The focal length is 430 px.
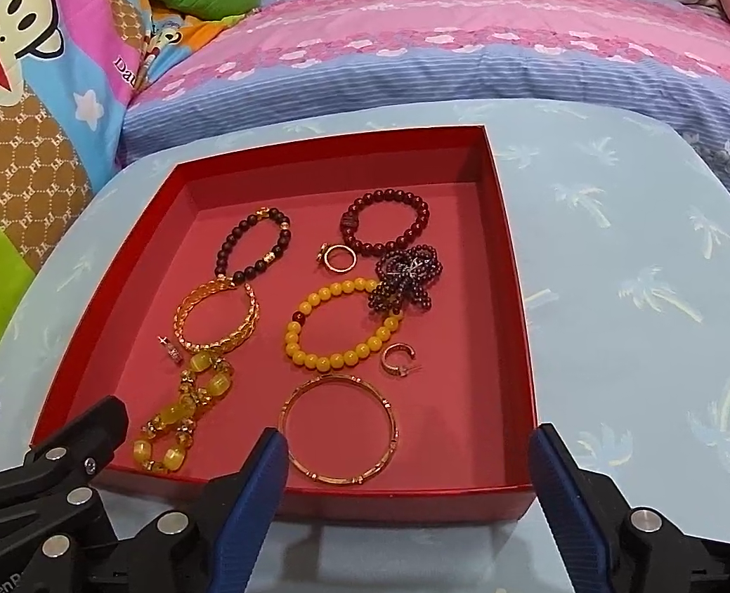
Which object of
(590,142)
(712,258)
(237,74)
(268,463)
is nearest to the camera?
(268,463)

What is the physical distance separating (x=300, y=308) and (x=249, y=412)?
0.067 metres

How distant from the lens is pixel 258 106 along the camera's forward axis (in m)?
0.487

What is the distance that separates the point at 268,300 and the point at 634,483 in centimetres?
22.5

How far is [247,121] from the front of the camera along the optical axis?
0.497 meters

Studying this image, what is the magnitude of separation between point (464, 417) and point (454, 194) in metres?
0.172

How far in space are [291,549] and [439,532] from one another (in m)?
0.066

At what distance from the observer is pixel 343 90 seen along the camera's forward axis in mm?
466

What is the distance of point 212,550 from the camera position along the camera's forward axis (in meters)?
0.067

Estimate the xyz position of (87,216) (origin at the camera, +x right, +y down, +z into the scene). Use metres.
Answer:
(-0.321, -0.097, 0.423)

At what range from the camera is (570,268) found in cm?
24.1

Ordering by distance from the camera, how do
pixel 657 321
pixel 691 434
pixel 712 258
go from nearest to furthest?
pixel 691 434
pixel 657 321
pixel 712 258

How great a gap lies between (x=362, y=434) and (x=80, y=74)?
0.583 meters

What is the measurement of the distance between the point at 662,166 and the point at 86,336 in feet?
1.467

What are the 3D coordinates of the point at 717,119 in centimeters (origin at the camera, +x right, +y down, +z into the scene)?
(41.3, -22.5, 36.3)

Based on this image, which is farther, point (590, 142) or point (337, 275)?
point (590, 142)

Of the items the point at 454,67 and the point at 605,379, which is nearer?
the point at 605,379

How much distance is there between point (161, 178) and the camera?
431 millimetres

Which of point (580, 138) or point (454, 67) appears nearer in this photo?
point (580, 138)

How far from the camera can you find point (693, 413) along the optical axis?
0.541 feet

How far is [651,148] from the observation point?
319mm

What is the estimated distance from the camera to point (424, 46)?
1.554ft

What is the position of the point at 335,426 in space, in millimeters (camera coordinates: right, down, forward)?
(-15, 62, 202)
